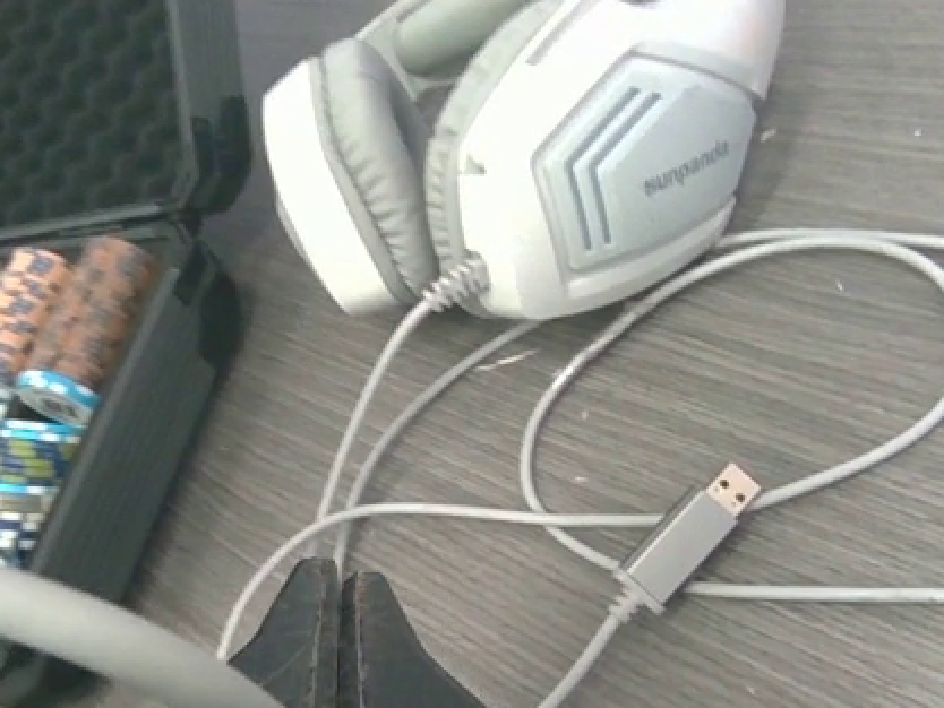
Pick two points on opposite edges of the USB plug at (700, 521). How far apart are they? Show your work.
Real span: about 4.7 cm
Endpoints: (633, 596), (744, 473)
Span in the image = sqrt((744 - 633)^2 + (596 - 473)^2) = 166 px
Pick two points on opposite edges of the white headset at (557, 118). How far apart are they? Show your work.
Real span: about 16.0 cm
Endpoints: (263, 118), (754, 118)
Span in the image = 754 - 263 = 491 px
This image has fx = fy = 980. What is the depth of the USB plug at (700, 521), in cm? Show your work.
Depth = focal length * real span / span in the image = 980 * 4.7 / 166 = 27.7 cm
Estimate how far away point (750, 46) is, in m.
0.303
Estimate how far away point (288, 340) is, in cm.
42.9
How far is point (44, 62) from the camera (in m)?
0.478
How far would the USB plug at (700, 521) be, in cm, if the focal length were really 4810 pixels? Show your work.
Depth = focal length * real span / span in the image = 4810 * 4.7 / 166 = 136.2 cm
